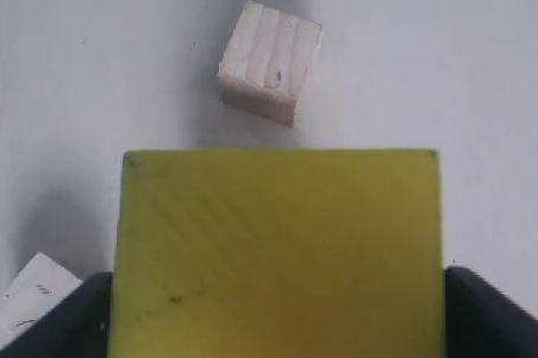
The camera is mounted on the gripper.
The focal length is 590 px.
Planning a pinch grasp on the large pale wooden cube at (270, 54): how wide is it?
Something like 0.050 metres.
